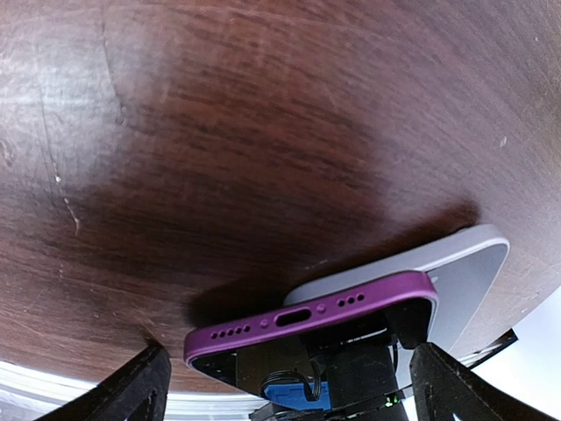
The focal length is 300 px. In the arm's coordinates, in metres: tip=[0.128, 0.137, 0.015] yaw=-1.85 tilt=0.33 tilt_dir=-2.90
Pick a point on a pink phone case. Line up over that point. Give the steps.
Pink phone case: at (334, 309)
Spot straight below the gripper: (289, 367)
Offset right in the picture ≈ 0.010 m
Offset up in the picture ≈ 0.041 m
Picture right, in the arm's axes = (cos(yaw), sin(yaw)) = (cos(-1.85), sin(-1.85)) = (-0.276, -0.961)
Picture up, in the arm's axes = (-sin(yaw), cos(yaw)) = (0.961, -0.276)
Move = offset right · picture right + offset up · picture up = 0.010 · (-0.276, -0.961) + 0.041 · (0.961, -0.276) = (0.037, -0.021) m
Target = tip + move = (0.128, 0.137) + (0.037, -0.021) = (0.165, 0.116) m
Length of the move = √(0.037² + (-0.021)²) = 0.043 m
Already lined up (within 0.02 m)? 0.043 ≥ 0.02, so no
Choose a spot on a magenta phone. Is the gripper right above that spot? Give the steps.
Magenta phone: at (324, 353)
Spot straight below the gripper: (289, 367)
Offset right in the picture ≈ 0.009 m
Offset up in the picture ≈ 0.022 m
Picture right, in the arm's axes = (cos(yaw), sin(yaw)) = (cos(-1.85), sin(-1.85)) = (-0.276, -0.961)
Picture up, in the arm's axes = (-sin(yaw), cos(yaw)) = (0.961, -0.276)
Move = offset right · picture right + offset up · picture up = 0.009 · (-0.276, -0.961) + 0.022 · (0.961, -0.276) = (0.019, -0.015) m
Target = tip + move = (0.128, 0.137) + (0.019, -0.015) = (0.147, 0.122) m
Length of the move = √(0.019² + (-0.015)²) = 0.024 m
Lined up (within 0.02 m)? 0.024 ≥ 0.02, so no
